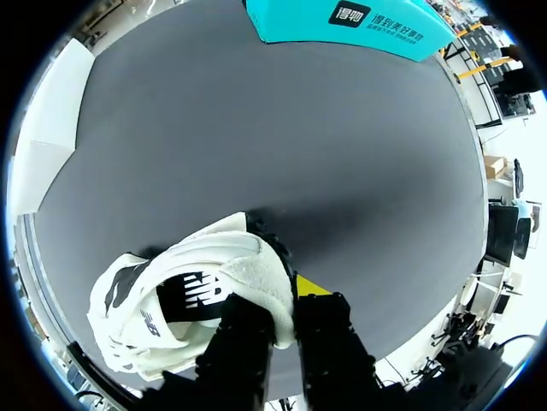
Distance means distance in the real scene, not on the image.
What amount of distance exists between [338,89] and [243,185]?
194mm

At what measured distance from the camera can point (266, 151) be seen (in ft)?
0.665

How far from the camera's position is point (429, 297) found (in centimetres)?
28.5

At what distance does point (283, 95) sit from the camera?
0.199 m

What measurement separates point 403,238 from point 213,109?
34.0 centimetres

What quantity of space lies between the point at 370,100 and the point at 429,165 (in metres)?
0.165

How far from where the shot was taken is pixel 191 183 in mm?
191

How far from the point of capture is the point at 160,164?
0.181 m

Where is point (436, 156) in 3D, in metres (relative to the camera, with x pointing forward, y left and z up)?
(0.253, -0.300, 0.109)

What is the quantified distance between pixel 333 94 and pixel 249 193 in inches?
7.18

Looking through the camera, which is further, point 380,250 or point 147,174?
point 380,250

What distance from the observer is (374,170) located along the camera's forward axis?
0.749 feet

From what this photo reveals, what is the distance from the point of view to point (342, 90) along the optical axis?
0.694 feet

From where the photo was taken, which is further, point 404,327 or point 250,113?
point 404,327

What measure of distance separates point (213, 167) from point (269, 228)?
9.8 centimetres

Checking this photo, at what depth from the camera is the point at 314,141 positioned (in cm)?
21.1

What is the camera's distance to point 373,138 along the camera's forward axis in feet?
0.737

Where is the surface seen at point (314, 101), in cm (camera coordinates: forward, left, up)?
(20.7, -3.8, 14.6)

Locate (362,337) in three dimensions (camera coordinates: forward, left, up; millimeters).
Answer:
(255, -145, -241)

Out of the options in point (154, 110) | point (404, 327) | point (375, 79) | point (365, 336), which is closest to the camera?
point (154, 110)

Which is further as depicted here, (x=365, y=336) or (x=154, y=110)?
(x=365, y=336)

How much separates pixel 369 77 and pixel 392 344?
55.8 cm

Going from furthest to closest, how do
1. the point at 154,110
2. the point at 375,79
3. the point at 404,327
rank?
the point at 404,327 → the point at 375,79 → the point at 154,110
